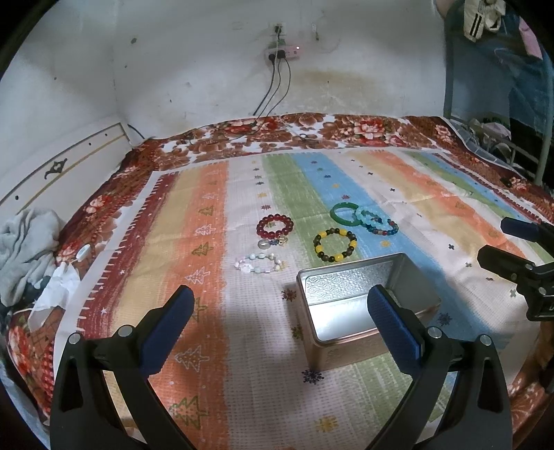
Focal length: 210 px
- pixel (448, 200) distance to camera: 0.461 m
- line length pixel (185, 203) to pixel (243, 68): 0.869 m
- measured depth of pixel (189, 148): 0.860 m
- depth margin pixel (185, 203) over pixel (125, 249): 0.137 m
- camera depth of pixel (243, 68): 0.879 m
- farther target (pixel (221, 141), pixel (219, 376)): pixel (221, 141)
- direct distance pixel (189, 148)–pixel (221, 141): 0.148 m
